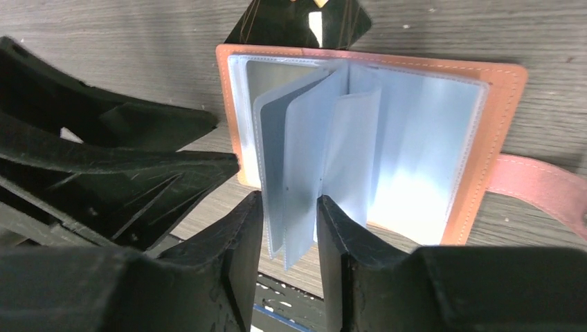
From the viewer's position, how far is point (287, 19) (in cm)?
15.8

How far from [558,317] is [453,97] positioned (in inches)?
4.64

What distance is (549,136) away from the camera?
5.03 inches

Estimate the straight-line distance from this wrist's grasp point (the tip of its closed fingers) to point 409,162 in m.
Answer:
0.066

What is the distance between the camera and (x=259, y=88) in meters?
0.180

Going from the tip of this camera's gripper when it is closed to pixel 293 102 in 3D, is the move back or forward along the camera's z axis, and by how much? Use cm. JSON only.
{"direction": "back", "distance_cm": 3.3}

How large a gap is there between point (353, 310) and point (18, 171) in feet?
0.456

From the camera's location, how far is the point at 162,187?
166mm

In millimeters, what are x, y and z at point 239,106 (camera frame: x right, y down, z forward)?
(-36, -39, 195)

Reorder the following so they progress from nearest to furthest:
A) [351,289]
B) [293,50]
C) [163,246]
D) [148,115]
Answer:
1. [351,289]
2. [293,50]
3. [148,115]
4. [163,246]

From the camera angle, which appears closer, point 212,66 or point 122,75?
point 212,66

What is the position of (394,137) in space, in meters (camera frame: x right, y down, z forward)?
(0.051, -0.015, 0.154)

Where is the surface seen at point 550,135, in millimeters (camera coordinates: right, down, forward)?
(110, -14, 128)

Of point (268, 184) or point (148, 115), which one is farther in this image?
point (148, 115)

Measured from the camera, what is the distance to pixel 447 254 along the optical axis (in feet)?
0.113

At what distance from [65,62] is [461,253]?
1.196 feet

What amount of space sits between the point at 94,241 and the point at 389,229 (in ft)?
0.555

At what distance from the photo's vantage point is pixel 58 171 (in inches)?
5.23

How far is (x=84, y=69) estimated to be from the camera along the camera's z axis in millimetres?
275

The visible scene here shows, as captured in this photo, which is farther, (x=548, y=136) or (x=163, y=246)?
(x=163, y=246)

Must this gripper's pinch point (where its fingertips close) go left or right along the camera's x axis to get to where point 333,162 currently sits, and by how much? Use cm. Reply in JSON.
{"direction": "right", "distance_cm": 2.1}

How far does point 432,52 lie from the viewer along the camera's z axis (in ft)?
0.438

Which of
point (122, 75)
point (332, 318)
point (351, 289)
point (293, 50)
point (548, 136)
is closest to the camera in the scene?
point (351, 289)

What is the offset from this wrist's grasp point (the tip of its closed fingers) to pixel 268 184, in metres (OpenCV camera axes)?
(-0.009, -0.009, -0.019)

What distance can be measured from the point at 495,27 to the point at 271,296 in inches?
11.70

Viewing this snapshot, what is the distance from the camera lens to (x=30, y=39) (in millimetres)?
295
